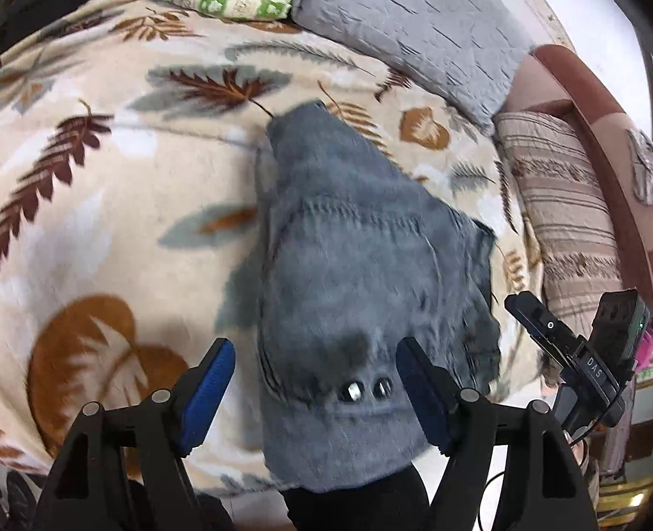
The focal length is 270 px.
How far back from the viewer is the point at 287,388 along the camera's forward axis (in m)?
0.12

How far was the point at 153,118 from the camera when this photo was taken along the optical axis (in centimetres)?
16.6

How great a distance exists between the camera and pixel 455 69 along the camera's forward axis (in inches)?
16.21

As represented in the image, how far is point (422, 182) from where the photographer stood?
0.31 metres

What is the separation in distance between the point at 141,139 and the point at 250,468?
0.843ft

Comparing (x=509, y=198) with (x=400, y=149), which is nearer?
(x=400, y=149)

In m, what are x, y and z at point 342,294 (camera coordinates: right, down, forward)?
(0.008, 0.015, 0.133)

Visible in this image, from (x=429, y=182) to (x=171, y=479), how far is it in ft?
1.18

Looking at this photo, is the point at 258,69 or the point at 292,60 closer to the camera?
the point at 258,69

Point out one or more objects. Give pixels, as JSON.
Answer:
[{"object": "striped brown pillow", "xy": [563, 220]}, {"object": "grey quilted pillow", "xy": [415, 42]}, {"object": "padded headboard", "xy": [611, 150]}]

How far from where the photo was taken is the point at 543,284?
432 millimetres

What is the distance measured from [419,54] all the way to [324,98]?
11.75 inches

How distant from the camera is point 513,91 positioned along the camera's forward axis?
1.920 feet

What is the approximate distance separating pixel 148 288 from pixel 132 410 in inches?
3.70

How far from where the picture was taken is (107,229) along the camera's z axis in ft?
0.42

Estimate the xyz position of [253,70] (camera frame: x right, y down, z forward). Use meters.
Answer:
(-0.081, -0.223, 0.240)

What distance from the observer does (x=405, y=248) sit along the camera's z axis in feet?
0.53

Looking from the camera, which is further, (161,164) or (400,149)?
(400,149)
